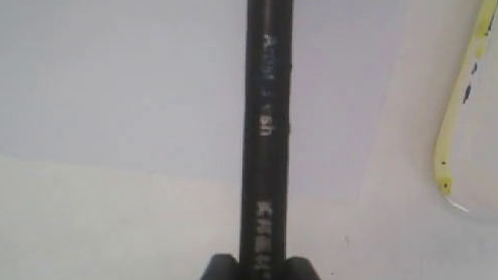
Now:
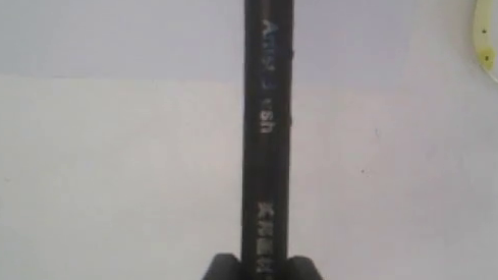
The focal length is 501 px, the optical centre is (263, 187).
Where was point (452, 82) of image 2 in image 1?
[414, 202]
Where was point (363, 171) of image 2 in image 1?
[330, 274]
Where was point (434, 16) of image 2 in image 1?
[400, 144]
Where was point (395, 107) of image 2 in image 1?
[363, 218]
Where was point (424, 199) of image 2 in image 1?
out of view
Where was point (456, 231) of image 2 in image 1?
out of view
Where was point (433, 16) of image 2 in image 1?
[399, 144]
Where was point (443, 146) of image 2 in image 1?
[404, 257]
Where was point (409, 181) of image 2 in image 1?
out of view
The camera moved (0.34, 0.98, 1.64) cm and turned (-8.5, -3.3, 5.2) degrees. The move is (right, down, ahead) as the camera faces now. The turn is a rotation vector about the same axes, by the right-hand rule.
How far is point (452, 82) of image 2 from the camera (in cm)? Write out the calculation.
Match in image 1: (414, 202)
Lens distortion: small
With the camera's turn undone = (414, 202) rotated by (8.5, 3.3, -5.2) degrees = (445, 111)
Disparity in y = 111 - 82 = 29 px
Pixels from centre = 111 - 187 = -76 px
Depth = (focal length * move down - pixels from centre * move ahead) / disparity = (501 * 0.98 - (-76) * 1.64) / 29 = (490.98 - (-124.64)) / 29 = 615.62 / 29 = 21.2 cm
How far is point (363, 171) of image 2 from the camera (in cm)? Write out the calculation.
Match in image 1: (330, 274)
Lens distortion: small
With the camera's turn undone = (330, 274) rotated by (8.5, 3.3, -5.2) degrees = (363, 192)
Disparity in y = 192 - 171 = 21 px
Pixels from centre = 192 - 187 = 5 px
Depth = (focal length * move down - pixels from centre * move ahead) / disparity = (501 * 0.98 - 5 * 1.64) / 21 = (490.98 - 8.2) / 21 = 482.78 / 21 = 23.0 cm
